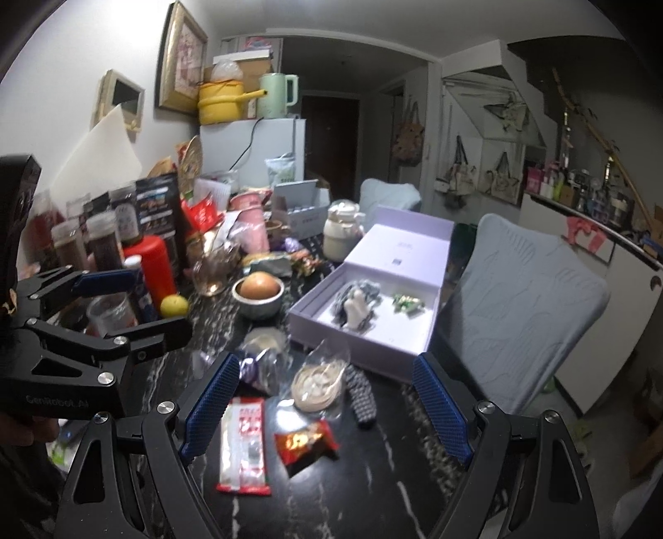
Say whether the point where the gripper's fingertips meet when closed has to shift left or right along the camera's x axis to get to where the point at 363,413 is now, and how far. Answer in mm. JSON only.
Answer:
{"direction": "right", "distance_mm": 44}

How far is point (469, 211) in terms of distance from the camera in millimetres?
2059

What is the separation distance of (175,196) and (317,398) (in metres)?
0.51

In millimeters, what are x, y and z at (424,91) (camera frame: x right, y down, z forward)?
(831, -1618, 1595)

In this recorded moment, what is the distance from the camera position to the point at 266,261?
1.871 feet

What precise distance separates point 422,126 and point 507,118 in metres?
0.95

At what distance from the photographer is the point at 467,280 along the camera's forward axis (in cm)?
65.8

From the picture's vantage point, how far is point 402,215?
2.211ft

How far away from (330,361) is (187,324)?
254 mm

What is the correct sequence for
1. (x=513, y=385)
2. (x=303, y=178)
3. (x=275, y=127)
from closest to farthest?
(x=513, y=385) → (x=275, y=127) → (x=303, y=178)

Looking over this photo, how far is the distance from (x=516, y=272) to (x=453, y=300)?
0.710ft

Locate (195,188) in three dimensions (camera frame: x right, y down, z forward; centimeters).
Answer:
(-41.1, -29.5, 68.6)

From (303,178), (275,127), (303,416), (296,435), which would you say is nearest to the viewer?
(296,435)

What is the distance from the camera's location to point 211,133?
0.96m

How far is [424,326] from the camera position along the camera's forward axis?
464 millimetres

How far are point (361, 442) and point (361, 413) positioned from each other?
37 millimetres

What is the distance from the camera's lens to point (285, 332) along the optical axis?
0.44m

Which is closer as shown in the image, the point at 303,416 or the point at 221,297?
the point at 303,416

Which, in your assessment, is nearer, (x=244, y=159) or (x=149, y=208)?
(x=149, y=208)

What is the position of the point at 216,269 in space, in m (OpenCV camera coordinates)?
(-0.252, -0.032, 0.550)

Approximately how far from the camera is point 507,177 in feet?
6.20

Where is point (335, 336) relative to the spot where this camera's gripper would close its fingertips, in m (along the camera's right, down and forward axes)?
(0.012, 0.043, 0.247)

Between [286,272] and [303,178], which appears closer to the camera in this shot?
[286,272]

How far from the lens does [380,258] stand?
0.57m

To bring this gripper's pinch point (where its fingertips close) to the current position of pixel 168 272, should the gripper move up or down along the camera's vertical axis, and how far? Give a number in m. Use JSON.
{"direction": "up", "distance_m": 0.059}

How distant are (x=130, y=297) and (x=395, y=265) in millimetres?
542

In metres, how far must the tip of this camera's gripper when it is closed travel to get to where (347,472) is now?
0.20
